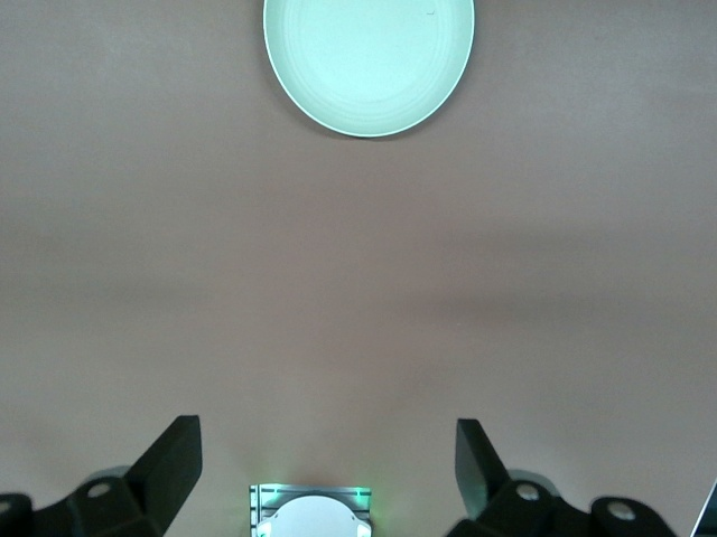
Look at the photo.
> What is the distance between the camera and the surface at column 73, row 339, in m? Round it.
Roughly 0.60 m from the viewpoint.
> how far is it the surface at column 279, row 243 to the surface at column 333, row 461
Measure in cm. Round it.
Estimated: 36 cm.
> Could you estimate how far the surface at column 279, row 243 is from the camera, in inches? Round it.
I'd say 22 in.
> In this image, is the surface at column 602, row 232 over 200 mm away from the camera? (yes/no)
yes
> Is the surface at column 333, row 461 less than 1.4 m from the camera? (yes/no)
yes
